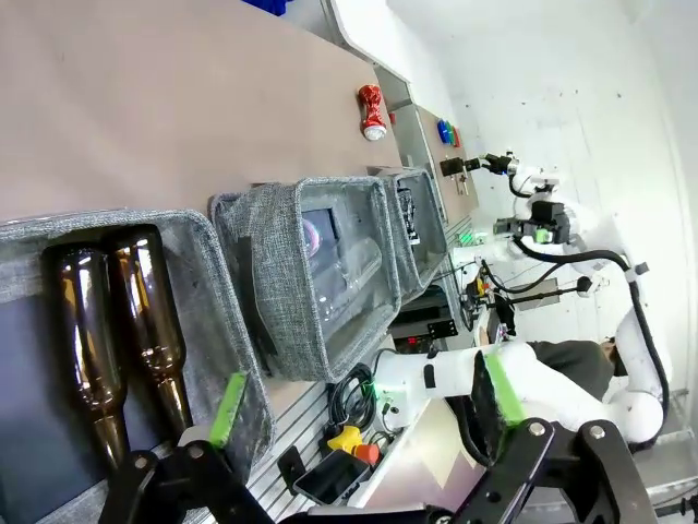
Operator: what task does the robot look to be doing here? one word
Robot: Sorting
Operator: At what distance from the camera does the red can at (374, 110) appear?
Robot: 2.8ft
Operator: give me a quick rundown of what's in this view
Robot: Grey fabric bins sit along a brown work surface, with two shiny brown bottles in the nearest one and a red can standing further off. White robot arms are mounted on the right against a white wall. The black gripper with green pads shows along the bottom edge.
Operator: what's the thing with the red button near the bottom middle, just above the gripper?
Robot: It looks like a yellow emergency stop box with a red button.
Operator: what depth is the spot at (596, 320) at
Robot: 10.2ft
